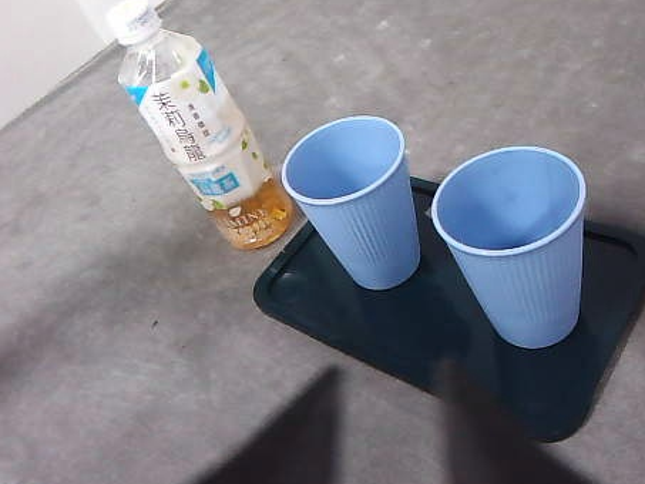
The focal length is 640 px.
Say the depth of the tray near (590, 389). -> Looks like 0.365 m.
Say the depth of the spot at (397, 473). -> Looks like 0.381 m.
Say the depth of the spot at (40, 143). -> Looks like 0.832 m.
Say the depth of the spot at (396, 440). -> Looks like 0.396 m.
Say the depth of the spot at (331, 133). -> Looks like 0.454 m.
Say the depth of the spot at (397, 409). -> Looks like 0.409 m.
